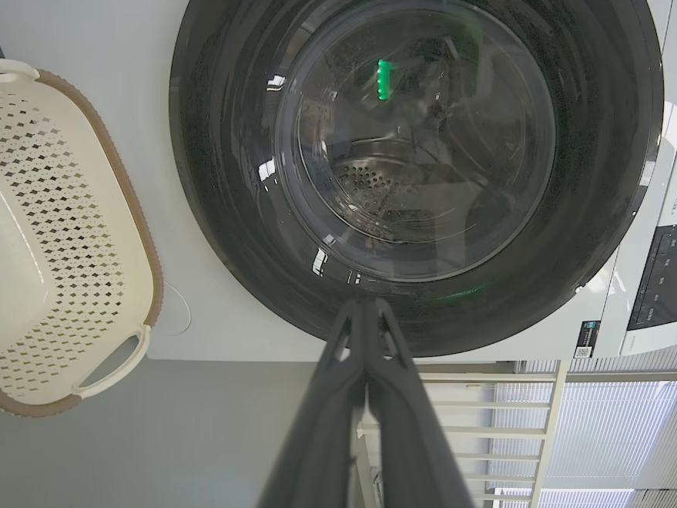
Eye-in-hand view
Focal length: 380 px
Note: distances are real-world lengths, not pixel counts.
distance from pixel column 514, row 216 to pixel column 319, row 230 is roughly 22 centimetres
In this image, the depth of pixel column 35, row 446 is roughly 45 centimetres.
Measured from the camera, pixel column 604, row 11 is 26 centimetres away.
Looking through the camera, pixel column 566, row 270 is about 36 centimetres away.
From the lens, pixel column 319, row 230 is about 45 centimetres away.
Looking through the camera, pixel column 514, row 216 is about 38 centimetres away.
